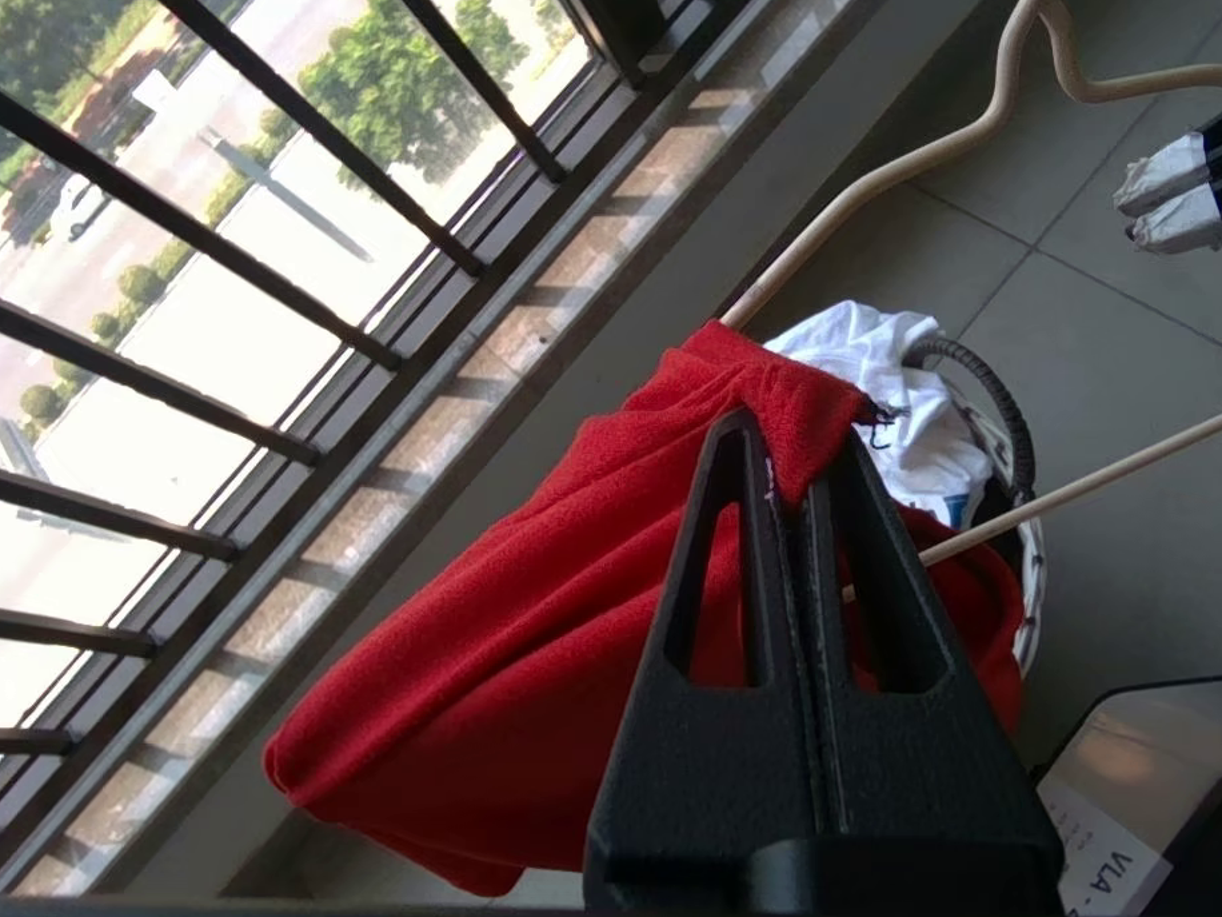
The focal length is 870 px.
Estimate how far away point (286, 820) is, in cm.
108.1
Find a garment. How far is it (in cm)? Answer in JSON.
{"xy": [851, 339], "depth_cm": 69.5}
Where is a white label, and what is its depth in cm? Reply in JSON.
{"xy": [1111, 870], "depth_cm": 62.6}
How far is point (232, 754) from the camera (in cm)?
93.8
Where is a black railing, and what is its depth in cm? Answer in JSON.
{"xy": [223, 546], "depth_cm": 89.5}
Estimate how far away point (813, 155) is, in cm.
106.9
